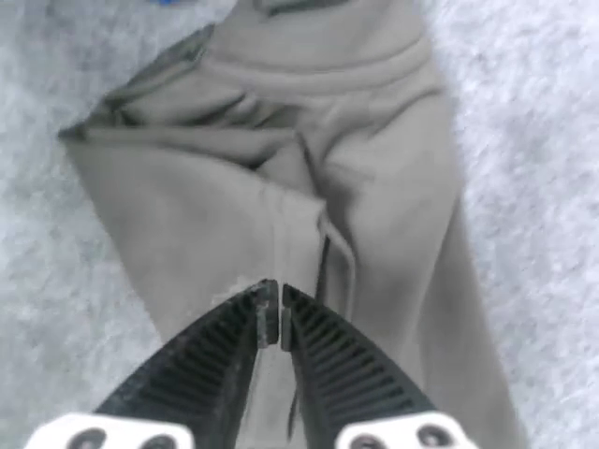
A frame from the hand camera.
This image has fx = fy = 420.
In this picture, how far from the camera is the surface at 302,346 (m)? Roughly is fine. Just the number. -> 0.10
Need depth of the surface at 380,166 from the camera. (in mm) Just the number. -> 152
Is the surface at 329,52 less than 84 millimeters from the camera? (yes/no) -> No.
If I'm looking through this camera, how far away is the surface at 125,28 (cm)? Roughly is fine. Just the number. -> 14
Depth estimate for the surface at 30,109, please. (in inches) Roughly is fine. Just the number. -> 6
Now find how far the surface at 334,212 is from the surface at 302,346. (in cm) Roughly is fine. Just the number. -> 6
